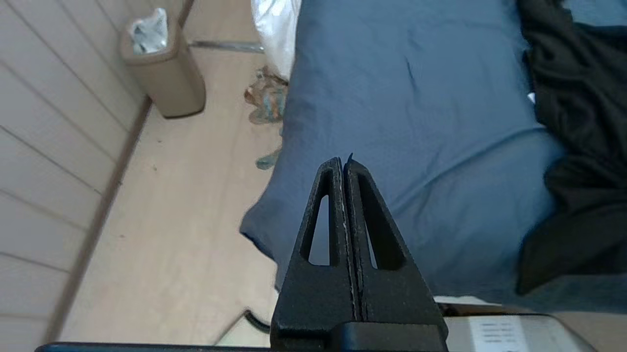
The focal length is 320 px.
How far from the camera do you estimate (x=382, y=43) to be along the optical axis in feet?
1.799

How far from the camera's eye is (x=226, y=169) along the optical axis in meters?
1.194

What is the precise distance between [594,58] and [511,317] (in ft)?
1.657

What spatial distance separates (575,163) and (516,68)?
0.619 feet

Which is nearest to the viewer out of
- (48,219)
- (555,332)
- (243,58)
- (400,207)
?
(400,207)

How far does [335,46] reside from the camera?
537 mm

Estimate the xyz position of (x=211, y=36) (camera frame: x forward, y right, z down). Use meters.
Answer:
(1.428, -0.463, -0.656)

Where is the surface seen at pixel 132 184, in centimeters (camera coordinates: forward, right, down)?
(119.3, -68.7, 1.4)

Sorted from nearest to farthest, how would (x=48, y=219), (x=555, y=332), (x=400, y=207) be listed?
(x=400, y=207) → (x=555, y=332) → (x=48, y=219)

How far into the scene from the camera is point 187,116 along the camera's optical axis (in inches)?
51.61

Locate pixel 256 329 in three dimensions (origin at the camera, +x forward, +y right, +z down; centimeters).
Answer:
(93.3, -16.7, 44.1)

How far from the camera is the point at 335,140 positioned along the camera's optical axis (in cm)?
45.3

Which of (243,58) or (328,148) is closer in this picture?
(328,148)

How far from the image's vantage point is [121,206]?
45.56 inches

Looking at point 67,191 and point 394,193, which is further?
point 67,191

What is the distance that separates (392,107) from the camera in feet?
1.553

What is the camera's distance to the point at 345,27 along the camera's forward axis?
566 millimetres

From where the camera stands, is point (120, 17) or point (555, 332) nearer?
point (555, 332)

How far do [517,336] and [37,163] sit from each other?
4.057 ft

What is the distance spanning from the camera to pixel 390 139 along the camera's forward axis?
448 millimetres

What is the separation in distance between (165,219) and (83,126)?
38.8 cm

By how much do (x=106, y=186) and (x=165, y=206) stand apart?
0.214 m

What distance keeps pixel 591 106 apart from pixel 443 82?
192 millimetres
